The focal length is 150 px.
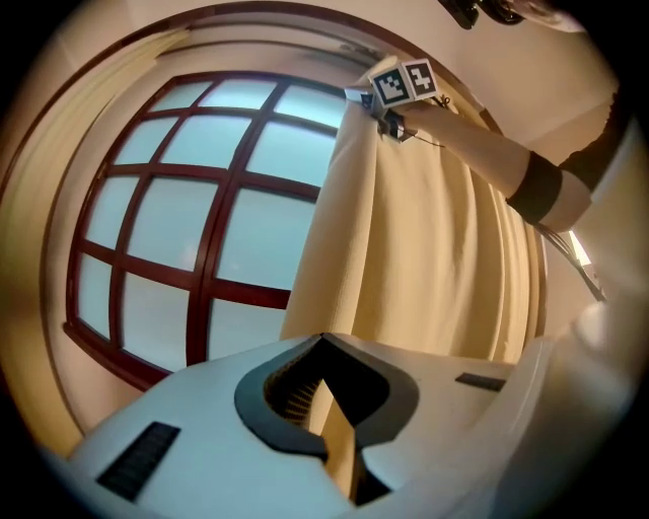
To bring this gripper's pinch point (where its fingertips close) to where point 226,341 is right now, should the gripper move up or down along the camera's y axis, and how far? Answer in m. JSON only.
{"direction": "down", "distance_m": 0.133}

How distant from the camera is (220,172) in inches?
12.27

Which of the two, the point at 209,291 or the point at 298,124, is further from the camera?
the point at 298,124

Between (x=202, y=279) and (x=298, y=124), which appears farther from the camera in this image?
(x=298, y=124)

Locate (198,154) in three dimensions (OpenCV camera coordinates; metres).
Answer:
(-0.335, -0.273, 0.297)

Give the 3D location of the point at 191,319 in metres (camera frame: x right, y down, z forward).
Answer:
(-0.290, 0.141, 0.260)

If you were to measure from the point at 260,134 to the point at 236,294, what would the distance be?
0.433m

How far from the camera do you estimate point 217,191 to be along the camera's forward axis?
1.006 ft

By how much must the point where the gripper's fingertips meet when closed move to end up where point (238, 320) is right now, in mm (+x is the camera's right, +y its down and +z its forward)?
(-190, 87, 181)

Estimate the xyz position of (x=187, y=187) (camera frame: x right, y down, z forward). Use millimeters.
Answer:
(-336, -171, 285)

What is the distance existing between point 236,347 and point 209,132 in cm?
58.0

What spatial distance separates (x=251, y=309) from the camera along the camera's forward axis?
30.2cm

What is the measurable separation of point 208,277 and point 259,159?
1.027ft

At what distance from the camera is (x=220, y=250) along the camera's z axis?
29.8cm

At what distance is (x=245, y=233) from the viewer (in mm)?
318

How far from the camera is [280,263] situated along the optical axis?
0.331m

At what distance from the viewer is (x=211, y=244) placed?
0.293 meters

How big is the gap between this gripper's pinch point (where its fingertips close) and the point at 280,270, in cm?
24.3

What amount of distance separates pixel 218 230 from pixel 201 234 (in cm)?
4.2

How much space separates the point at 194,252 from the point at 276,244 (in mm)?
189

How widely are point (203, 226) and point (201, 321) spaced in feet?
0.696

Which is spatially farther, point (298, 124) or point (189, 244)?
point (298, 124)

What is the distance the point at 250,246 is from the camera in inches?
12.51

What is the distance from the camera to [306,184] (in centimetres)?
36.9
